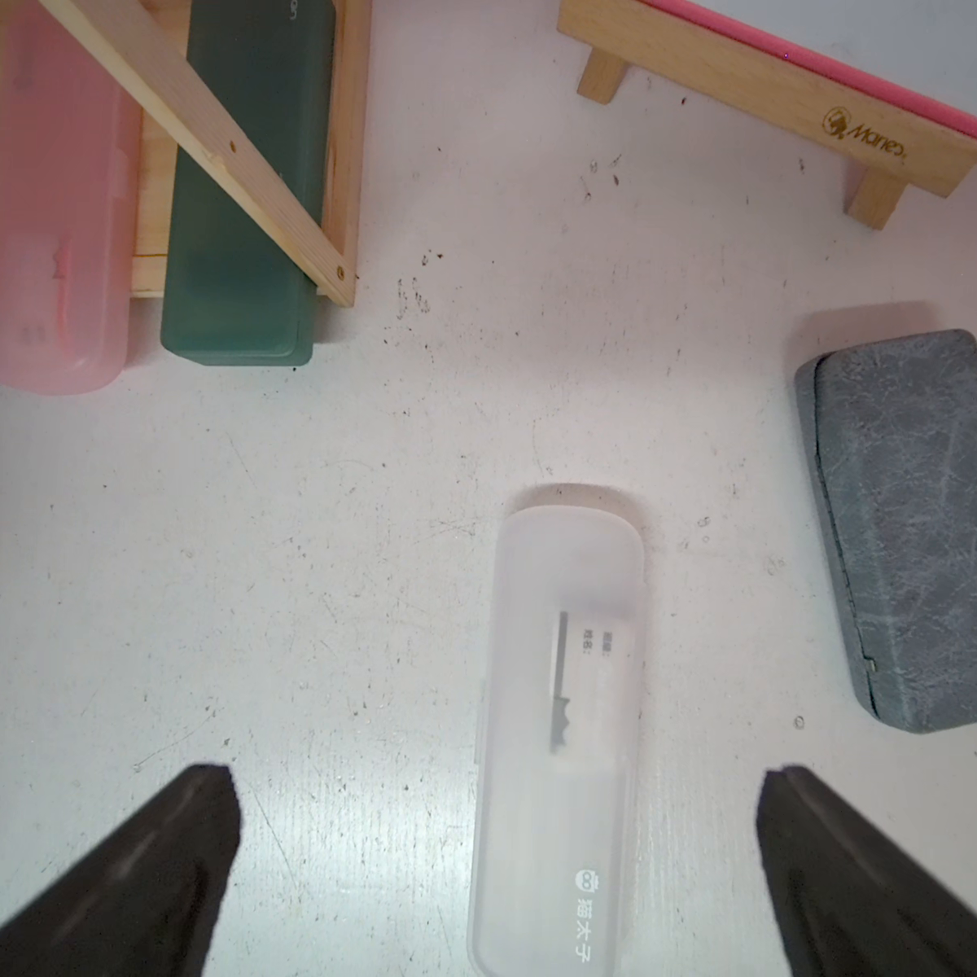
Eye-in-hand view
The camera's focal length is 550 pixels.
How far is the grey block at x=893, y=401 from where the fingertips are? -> 24.3 cm
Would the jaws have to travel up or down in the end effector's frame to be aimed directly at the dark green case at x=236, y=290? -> up
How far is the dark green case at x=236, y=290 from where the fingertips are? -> 26.2 cm
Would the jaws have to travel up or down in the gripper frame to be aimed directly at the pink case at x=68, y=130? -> up
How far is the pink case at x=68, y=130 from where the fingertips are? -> 39.4 cm
